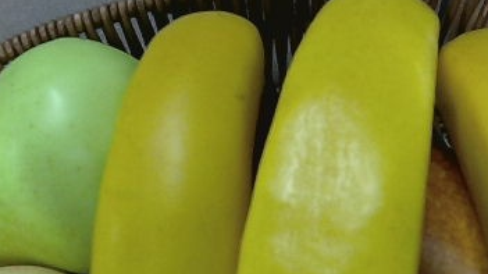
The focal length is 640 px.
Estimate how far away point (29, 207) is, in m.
0.19
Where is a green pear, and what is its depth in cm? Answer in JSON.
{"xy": [15, 202], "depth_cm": 18.8}
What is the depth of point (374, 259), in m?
0.12
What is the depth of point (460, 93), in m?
0.16
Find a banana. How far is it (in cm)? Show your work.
Location: (327, 269)
Opposite edges: (244, 240), (418, 261)
Apparent size = √((418 - 244)² + (261 - 240)²) = 175 px
Physical size ≈ 3.5 cm
Distance from the camera = focal length · physical size / apparent size = 640 · 3.5 / 175 = 12.8 cm
